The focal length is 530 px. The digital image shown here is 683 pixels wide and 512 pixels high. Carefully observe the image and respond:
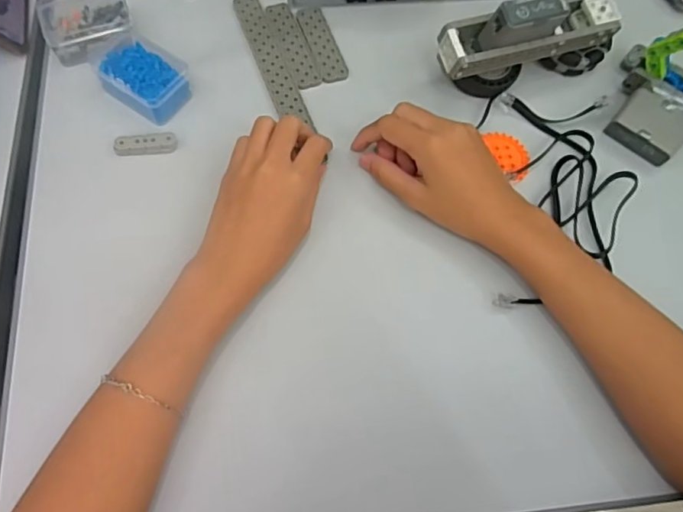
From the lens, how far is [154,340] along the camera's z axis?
0.33 meters

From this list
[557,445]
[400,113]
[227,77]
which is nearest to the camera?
[557,445]

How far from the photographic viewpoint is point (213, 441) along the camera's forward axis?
0.35m

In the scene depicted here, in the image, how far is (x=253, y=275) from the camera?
35.6cm

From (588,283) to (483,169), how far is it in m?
0.11

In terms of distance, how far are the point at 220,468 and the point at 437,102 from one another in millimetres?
353

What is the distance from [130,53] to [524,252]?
1.174 ft

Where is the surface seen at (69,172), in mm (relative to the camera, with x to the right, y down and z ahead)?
(-223, -69, 415)

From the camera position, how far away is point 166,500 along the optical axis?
0.33 meters

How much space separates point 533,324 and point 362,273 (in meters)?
0.13

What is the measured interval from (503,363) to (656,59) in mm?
289

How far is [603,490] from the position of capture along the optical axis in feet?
1.19

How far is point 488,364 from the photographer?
39.0 cm

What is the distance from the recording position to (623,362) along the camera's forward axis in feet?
1.17

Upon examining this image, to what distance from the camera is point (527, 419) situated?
0.38 meters

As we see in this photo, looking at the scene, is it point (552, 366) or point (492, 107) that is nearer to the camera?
point (552, 366)

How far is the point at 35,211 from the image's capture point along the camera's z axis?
0.40 meters

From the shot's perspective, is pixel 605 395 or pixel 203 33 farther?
pixel 203 33

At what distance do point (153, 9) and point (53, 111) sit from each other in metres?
0.14

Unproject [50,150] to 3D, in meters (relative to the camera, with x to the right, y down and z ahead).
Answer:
(-0.242, -0.087, 0.419)

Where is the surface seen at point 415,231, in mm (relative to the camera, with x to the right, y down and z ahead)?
(57, -20, 413)

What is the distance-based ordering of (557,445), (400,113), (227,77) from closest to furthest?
(557,445) < (400,113) < (227,77)

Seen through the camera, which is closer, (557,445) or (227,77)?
(557,445)
